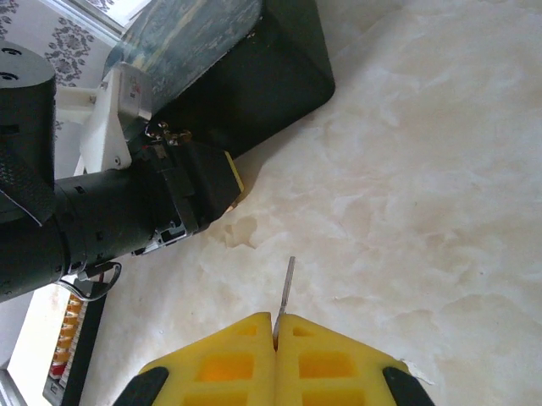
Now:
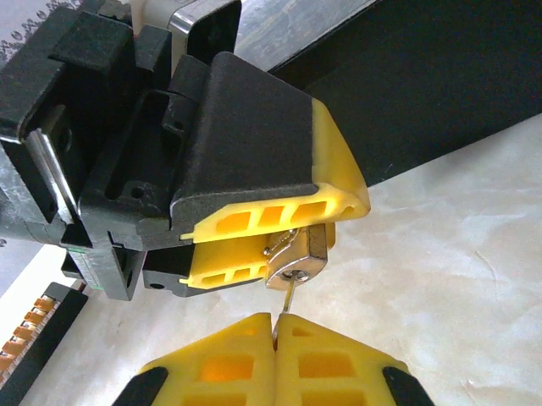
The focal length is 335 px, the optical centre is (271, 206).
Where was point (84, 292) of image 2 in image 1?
[104, 281]
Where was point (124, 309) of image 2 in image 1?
[140, 289]
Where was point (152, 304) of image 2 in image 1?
[159, 282]
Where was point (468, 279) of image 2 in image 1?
[336, 239]
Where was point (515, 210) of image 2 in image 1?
[359, 191]
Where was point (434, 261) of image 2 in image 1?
[320, 230]
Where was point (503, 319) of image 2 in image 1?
[351, 261]
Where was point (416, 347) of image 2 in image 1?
[313, 283]
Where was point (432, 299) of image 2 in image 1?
[320, 254]
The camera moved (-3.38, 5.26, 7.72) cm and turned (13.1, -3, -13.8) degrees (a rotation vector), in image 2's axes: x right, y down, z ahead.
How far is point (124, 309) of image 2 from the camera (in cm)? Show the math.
In image 1: (140, 289)
Lens distortion: small
With the camera's turn undone = (140, 289) rotated by (-13.1, 3, 13.8) degrees = (125, 338)
Parallax in y = 338 - 309 = 29 px
Pixels from centre = 338 - 206 = 132 px
Depth = (focal length * move down - pixels from centre * move ahead) / parallax = (335 * 5.26 - 132 * 7.72) / 29 = (1762.1 - 1019.04) / 29 = 743.06 / 29 = 25.6 cm
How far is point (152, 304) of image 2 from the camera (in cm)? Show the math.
In image 1: (159, 282)
Lens distortion: small
With the camera's turn undone = (159, 282) rotated by (-13.1, 3, 13.8) degrees = (146, 336)
Parallax in y = 336 - 304 = 32 px
Pixels from centre = 336 - 206 = 130 px
Depth = (focal length * move down - pixels from centre * move ahead) / parallax = (335 * 5.26 - 130 * 7.72) / 32 = (1762.1 - 1003.6) / 32 = 758.5 / 32 = 23.7 cm
